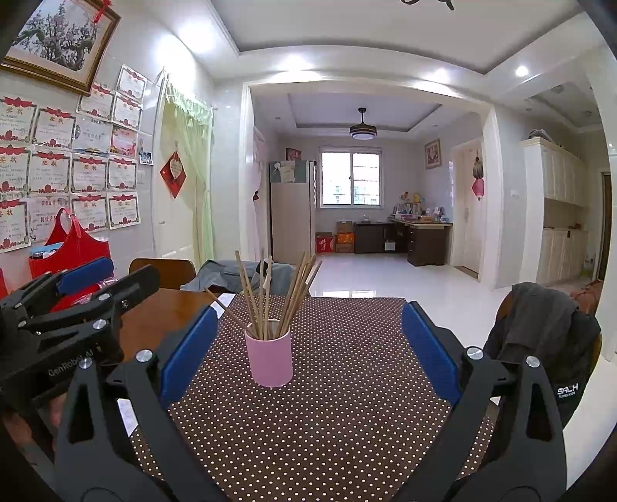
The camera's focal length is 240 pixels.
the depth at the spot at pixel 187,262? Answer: Looks like 1.00 m.
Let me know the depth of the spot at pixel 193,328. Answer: It's about 0.09 m away.
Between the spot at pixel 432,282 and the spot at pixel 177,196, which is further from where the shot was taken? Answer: The spot at pixel 432,282 is further away.
